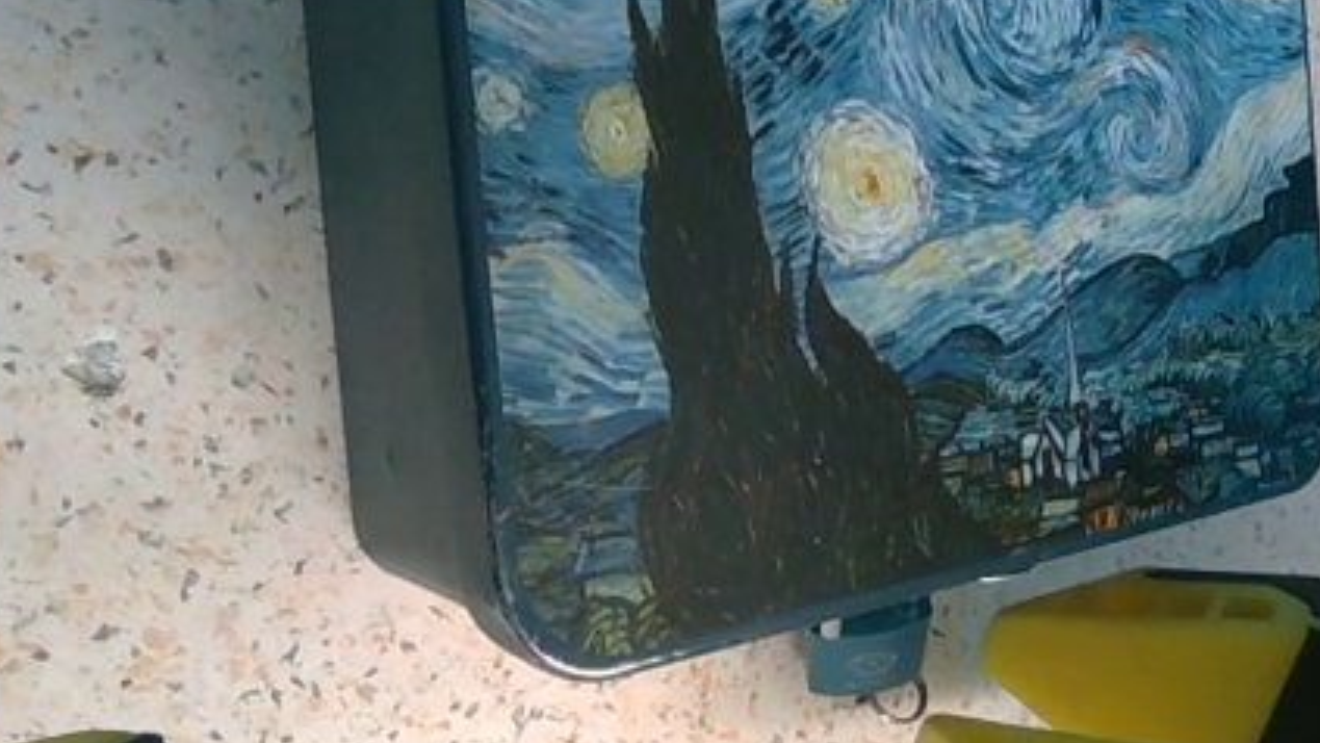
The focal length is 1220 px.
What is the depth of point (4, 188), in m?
0.18
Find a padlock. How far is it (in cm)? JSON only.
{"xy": [869, 654], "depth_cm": 24.1}
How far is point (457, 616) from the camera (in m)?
0.22
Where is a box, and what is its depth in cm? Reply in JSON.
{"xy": [847, 138], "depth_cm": 17.4}
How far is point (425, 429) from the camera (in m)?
0.16
